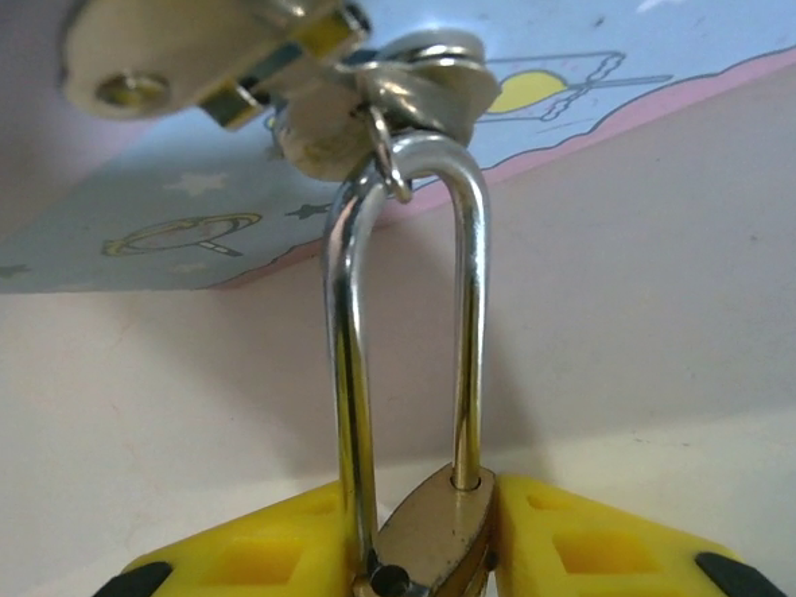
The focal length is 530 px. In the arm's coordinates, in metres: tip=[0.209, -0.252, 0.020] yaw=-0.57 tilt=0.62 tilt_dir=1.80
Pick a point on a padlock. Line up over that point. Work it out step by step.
Padlock: pixel (437, 537)
Where the gripper would land: (432, 503)
Gap right in the picture ~ 0.009 m
Gap up in the picture ~ 0.003 m
Picture right, in the arm's axes = (cos(yaw), sin(yaw)) = (cos(-0.57), sin(-0.57)) = (0.842, -0.540)
Picture up, in the arm's axes = (-sin(yaw), cos(yaw)) = (0.540, 0.842)
Move = gap right * picture right + gap up * picture up = 0.009 * (0.842, -0.540) + 0.003 * (0.540, 0.842) = (0.009, -0.002) m
Goal = tip + move = (0.209, -0.252) + (0.009, -0.002) = (0.218, -0.254) m
Length of the move = sqrt(0.009**2 + (-0.002)**2) = 0.009 m
Already lined up (within 0.02 m)? 0.009 < 0.02, so yes
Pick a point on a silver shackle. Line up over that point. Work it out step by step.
Silver shackle: pixel (466, 309)
Where the gripper would land: (432, 503)
Gap right in the picture ~ 0.013 m
Gap up in the picture ~ 0.036 m
Picture right, in the arm's axes = (cos(yaw), sin(yaw)) = (cos(-0.57), sin(-0.57)) = (0.842, -0.540)
Picture up, in the arm's axes = (-sin(yaw), cos(yaw)) = (0.540, 0.842)
Move = gap right * picture right + gap up * picture up = 0.013 * (0.842, -0.540) + 0.036 * (0.540, 0.842) = (0.030, 0.023) m
Goal = tip + move = (0.209, -0.252) + (0.030, 0.023) = (0.239, -0.229) m
Length of the move = sqrt(0.030**2 + 0.023**2) = 0.038 m
Already lined up (within 0.02 m)? 0.038 >= 0.02, so no
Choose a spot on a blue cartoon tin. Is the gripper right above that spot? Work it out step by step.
Blue cartoon tin: pixel (639, 65)
Where the gripper would land: (432, 503)
Gap right in the picture ~ 0.036 m
Gap up in the picture ~ 0.065 m
Picture right, in the arm's axes = (cos(yaw), sin(yaw)) = (cos(-0.57), sin(-0.57)) = (0.842, -0.540)
Picture up, in the arm's axes = (-sin(yaw), cos(yaw)) = (0.540, 0.842)
Move = gap right * picture right + gap up * picture up = 0.036 * (0.842, -0.540) + 0.065 * (0.540, 0.842) = (0.065, 0.035) m
Goal = tip + move = (0.209, -0.252) + (0.065, 0.035) = (0.274, -0.217) m
Length of the move = sqrt(0.065**2 + 0.035**2) = 0.074 m
Lined up (within 0.02 m)? 0.074 >= 0.02, so no
